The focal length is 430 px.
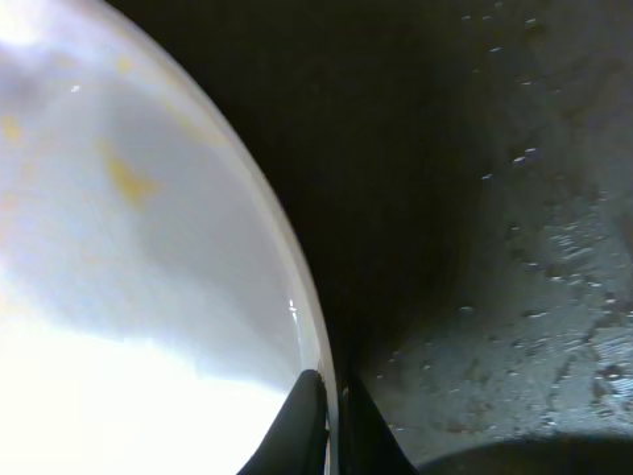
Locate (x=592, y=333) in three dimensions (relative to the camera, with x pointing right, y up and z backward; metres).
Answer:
(0.055, -0.019, -0.083)

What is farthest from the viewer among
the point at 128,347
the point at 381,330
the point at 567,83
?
the point at 128,347

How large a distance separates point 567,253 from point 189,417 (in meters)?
0.10

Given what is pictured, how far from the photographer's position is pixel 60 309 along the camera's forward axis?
0.404ft

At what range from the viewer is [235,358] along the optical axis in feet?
0.36

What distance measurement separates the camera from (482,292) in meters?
0.09

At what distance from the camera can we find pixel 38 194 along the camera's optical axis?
118mm

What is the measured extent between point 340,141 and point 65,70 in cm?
7.1

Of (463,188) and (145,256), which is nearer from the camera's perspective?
(463,188)

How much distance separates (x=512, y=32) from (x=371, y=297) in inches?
2.34

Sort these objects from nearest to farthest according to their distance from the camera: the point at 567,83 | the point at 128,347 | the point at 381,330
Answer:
the point at 567,83, the point at 381,330, the point at 128,347

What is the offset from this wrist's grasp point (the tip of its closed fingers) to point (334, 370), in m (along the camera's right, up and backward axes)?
(0.001, 0.003, -0.007)

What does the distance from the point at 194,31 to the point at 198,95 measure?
1.4cm

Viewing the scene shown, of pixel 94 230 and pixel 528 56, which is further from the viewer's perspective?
pixel 94 230

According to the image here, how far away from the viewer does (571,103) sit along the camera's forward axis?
7.6cm

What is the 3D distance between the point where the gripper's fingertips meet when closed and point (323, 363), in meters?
0.007

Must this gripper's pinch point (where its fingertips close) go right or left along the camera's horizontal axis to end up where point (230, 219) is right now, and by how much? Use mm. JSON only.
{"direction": "left", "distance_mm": 23}

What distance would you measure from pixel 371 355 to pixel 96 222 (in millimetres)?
78

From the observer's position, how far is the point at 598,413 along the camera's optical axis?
0.09 meters

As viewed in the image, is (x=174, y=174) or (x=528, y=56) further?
(x=174, y=174)

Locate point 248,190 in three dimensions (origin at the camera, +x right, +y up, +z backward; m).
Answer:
(-0.015, 0.011, -0.098)

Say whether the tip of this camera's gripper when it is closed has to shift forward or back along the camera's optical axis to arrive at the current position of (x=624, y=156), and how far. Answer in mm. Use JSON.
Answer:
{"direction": "back", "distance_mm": 19}

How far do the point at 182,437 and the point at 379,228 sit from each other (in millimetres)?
81

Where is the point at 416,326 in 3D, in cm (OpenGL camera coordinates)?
(2.2, -2.0, -9.4)

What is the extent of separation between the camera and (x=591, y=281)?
0.08m

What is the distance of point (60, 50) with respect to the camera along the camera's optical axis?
4.10 inches

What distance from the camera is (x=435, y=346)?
0.09 metres
